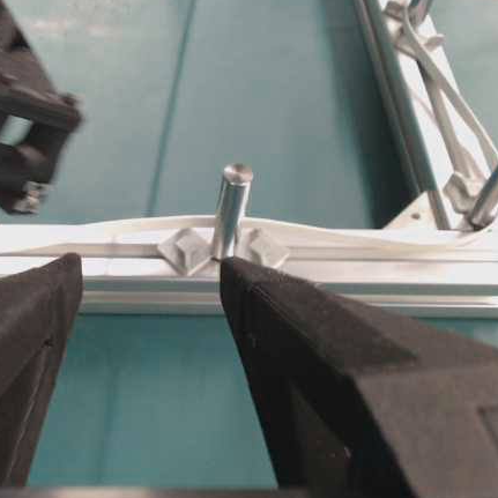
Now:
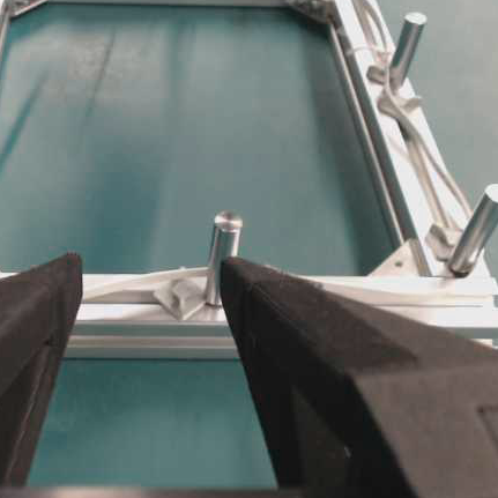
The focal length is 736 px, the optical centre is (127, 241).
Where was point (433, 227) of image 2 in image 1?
[453, 177]
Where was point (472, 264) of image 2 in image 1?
[492, 217]
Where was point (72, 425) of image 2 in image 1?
[72, 384]
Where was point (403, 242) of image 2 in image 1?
[421, 192]
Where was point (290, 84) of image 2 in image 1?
[303, 20]
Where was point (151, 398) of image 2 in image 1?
[155, 355]
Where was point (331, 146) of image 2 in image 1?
[345, 86]
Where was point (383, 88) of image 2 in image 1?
[401, 25]
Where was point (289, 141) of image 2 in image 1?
[301, 81]
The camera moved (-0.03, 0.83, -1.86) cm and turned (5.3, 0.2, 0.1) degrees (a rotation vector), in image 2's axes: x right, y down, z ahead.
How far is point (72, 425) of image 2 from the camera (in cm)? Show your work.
In image 1: (72, 384)
Lens distortion: small
Corrected for the turn = (72, 384) rotated by (-5.3, -0.2, -0.1) degrees = (68, 456)
Parallax in y = 456 − 425 = 31 px
Pixels from centre = 456 − 241 = 215 px
Depth = (focal length × move down − pixels from centre × move ahead) / parallax = (736 × 0.83 − 215 × (-1.86)) / 31 = (610.88 − (-399.9)) / 31 = 1010.78 / 31 = 32.6 cm
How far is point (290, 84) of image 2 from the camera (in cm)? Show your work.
In image 1: (303, 20)
Lens distortion: small
Corrected for the turn = (303, 20) rotated by (-5.3, -0.2, -0.1) degrees = (296, 92)
Parallax in y = 92 − 84 = 8 px, too small to triangulate
Depth by eye ≈ 51.3 cm
